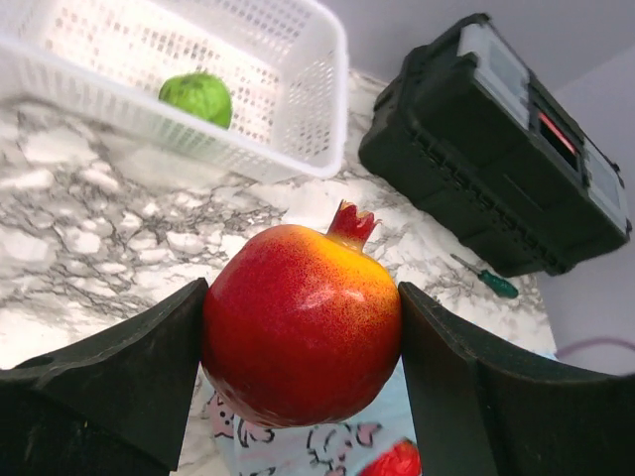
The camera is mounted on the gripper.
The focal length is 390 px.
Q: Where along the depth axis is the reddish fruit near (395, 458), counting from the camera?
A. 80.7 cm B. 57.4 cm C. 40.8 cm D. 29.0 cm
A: C
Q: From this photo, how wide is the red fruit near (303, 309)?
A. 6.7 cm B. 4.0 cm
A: A
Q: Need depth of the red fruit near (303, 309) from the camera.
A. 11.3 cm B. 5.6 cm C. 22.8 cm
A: A
